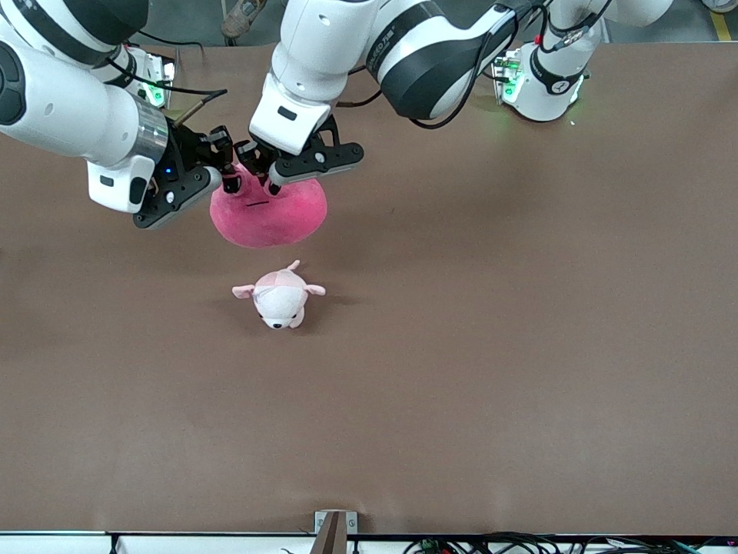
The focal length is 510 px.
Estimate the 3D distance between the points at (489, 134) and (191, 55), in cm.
81.4
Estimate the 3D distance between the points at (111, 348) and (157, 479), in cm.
29.4
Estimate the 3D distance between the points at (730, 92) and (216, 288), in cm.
138.7
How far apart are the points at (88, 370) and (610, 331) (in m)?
1.118
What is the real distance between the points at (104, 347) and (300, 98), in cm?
79.0
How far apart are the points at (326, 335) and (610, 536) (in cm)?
65.8
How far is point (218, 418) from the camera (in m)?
1.041
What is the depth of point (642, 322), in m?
1.091
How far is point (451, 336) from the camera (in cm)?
108.3
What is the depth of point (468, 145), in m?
1.259
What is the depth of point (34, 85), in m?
0.426
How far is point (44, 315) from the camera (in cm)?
112.3
